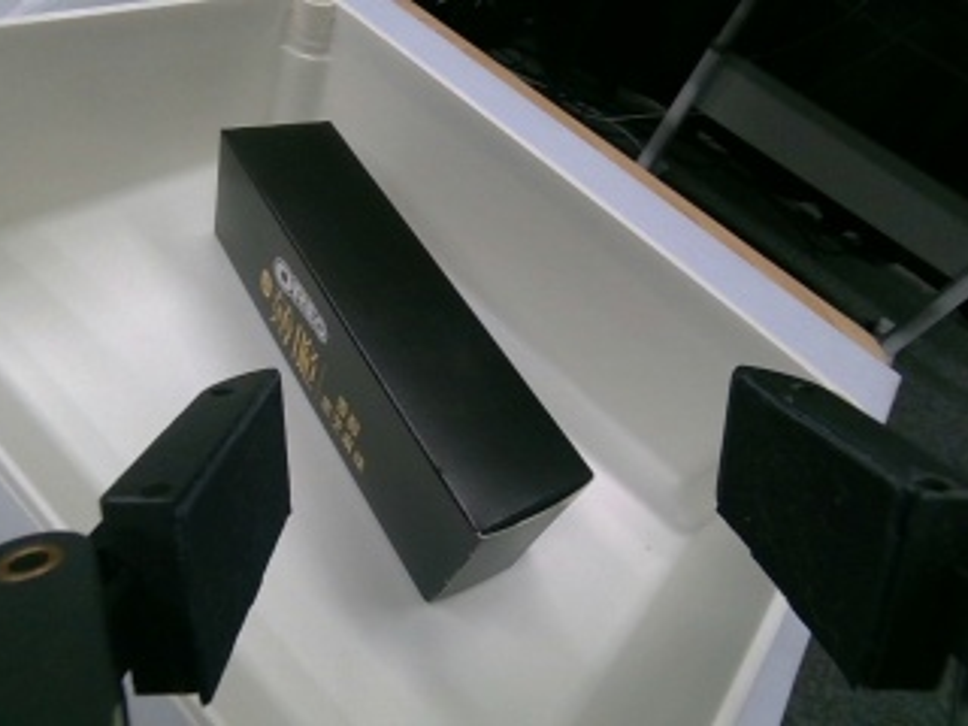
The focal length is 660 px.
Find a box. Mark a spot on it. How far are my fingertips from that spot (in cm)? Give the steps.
Where the fingertips would meet: pixel (498, 401), depth ≈ 11.2 cm
Box: pixel (397, 355), depth ≈ 21.2 cm
Ahead = object depth − fingertip depth = 21.2 − 11.2 = 10.0 cm
Right of the fingertips ≈ -2.4 cm
Down from the fingertips ≈ -0.9 cm
Total distance = √(ahead² + right² + down²) = √(10.0² + (-2.4)² + (-0.9)²) = 10.3 cm
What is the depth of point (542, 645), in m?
0.228
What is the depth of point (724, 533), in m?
0.257
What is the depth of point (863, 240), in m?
2.016
